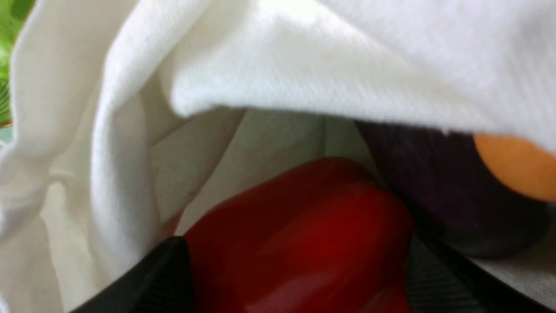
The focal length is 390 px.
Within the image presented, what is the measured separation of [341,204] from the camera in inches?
4.68

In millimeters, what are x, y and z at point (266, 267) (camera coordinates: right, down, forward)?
(-5, 29, 110)

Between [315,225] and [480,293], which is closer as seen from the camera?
[480,293]

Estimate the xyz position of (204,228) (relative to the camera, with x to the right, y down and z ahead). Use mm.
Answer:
(-25, 20, 121)

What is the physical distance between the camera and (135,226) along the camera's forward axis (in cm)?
11.4

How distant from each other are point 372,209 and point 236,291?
1.80 inches

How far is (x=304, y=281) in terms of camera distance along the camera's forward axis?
0.11 m

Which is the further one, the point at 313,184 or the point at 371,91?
the point at 313,184

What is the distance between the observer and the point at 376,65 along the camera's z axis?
87mm

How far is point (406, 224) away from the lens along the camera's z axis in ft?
0.40

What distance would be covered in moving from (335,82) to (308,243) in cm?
4.8

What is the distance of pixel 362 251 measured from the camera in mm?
113

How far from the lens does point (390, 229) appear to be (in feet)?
0.39

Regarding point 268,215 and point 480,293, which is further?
point 268,215

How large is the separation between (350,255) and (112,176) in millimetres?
69

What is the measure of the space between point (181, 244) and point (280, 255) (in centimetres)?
2.8

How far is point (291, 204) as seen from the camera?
121 mm

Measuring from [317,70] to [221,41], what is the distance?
26 mm

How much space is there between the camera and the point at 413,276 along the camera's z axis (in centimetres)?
11.5

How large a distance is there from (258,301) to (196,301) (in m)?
0.02

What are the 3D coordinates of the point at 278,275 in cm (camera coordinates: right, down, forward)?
(-0.2, 3.1, 10.9)
